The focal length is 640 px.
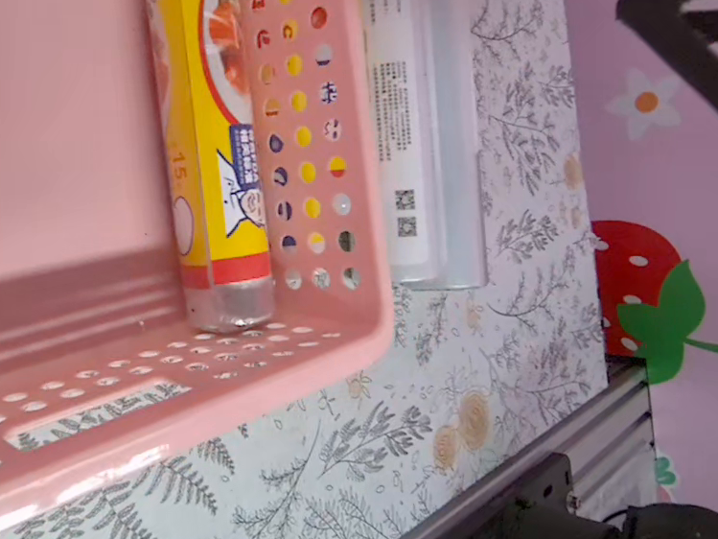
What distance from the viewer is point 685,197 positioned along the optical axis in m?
0.688

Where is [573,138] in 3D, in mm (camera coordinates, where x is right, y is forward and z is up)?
(175, 637, 110)

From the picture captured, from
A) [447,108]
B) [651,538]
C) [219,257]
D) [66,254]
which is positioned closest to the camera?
[66,254]

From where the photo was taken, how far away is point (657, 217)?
704mm

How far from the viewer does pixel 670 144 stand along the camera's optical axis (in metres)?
0.687

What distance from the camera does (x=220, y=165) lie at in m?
0.265

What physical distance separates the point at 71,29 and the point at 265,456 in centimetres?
21.6

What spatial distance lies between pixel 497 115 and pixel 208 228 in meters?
0.328

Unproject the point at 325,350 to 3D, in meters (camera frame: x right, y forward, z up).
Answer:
(-0.015, 0.252, -0.028)

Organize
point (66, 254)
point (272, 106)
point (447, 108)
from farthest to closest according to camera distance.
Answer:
point (447, 108) > point (272, 106) > point (66, 254)

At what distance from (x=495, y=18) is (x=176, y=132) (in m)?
0.345

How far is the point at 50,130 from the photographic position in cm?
23.8

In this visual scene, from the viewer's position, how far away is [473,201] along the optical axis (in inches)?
15.91

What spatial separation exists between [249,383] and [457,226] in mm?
202

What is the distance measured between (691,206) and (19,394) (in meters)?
0.632

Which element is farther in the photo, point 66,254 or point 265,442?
point 265,442

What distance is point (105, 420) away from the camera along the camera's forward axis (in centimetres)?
18.7

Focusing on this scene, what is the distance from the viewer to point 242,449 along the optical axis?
1.060ft

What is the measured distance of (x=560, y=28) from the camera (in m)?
0.624

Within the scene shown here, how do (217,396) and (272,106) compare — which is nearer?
(217,396)

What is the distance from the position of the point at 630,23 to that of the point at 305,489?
9.79 inches

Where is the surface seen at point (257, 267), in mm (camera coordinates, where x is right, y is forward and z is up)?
(-45, 279, 1)

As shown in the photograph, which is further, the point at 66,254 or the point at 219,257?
the point at 219,257
